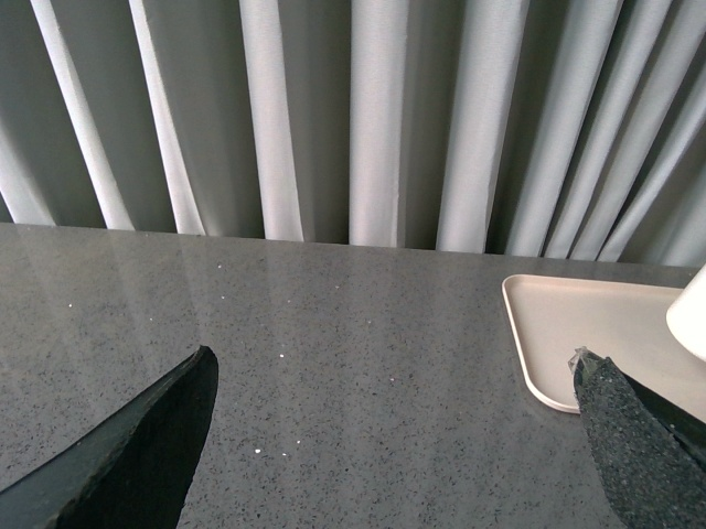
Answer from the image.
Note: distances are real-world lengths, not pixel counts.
Question: How much is the distance from the spot at pixel (x=139, y=432) to the spot at pixel (x=560, y=152)?
Answer: 58.5 centimetres

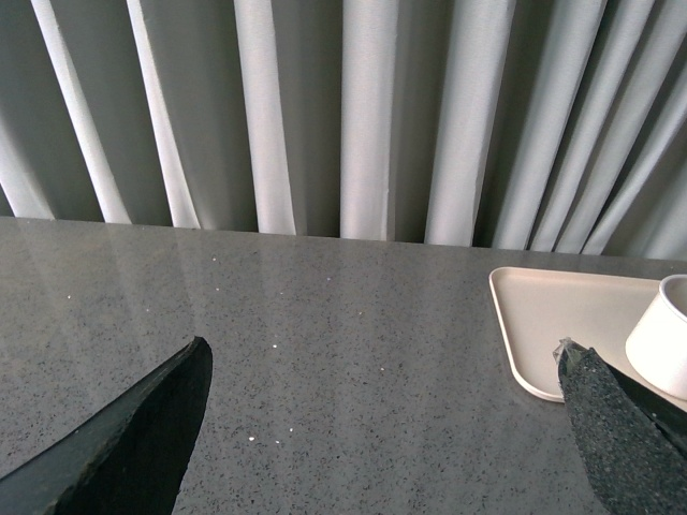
Question: How much is the distance from the spot at pixel (x=664, y=184) to the spot at pixel (x=593, y=259)?
Answer: 14.0 centimetres

